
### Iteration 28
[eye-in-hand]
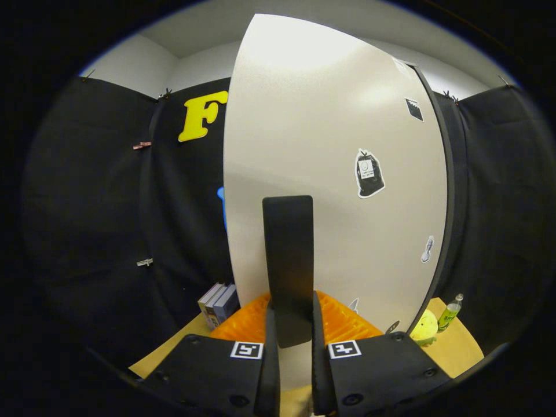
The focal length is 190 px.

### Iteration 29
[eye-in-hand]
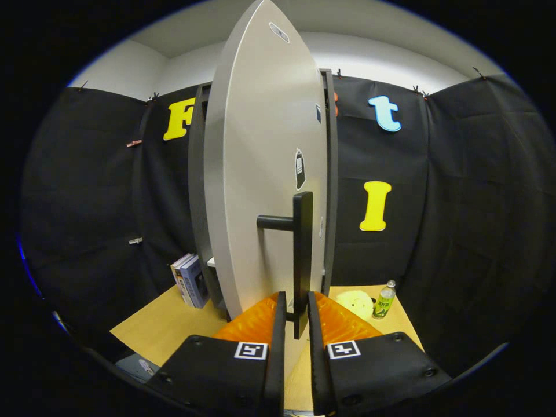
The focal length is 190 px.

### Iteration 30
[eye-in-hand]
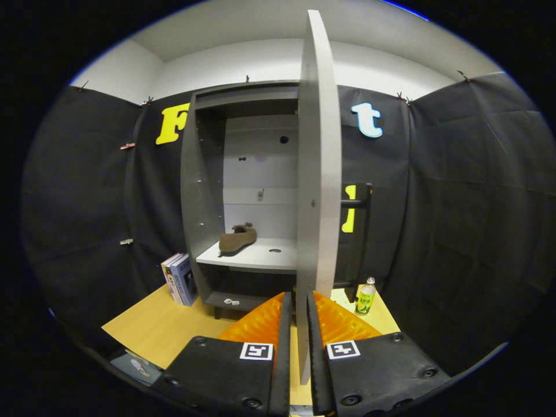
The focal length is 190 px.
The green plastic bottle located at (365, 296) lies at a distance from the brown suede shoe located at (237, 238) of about 22 inches.
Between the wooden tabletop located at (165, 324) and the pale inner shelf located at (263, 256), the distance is 23 inches.
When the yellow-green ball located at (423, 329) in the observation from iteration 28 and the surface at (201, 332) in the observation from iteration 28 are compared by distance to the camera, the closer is the yellow-green ball located at (423, 329) in the observation from iteration 28.
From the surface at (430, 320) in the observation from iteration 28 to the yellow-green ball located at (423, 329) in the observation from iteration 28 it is 2 inches.
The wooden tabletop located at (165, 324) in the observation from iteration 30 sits 21 inches from the camera.
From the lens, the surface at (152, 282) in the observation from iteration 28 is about 33 inches away.
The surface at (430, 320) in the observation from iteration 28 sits 15 inches from the camera.
